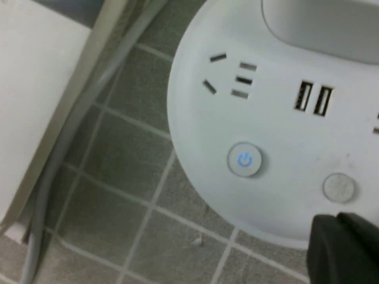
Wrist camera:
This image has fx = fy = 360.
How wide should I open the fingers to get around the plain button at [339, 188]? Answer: 1.4 cm
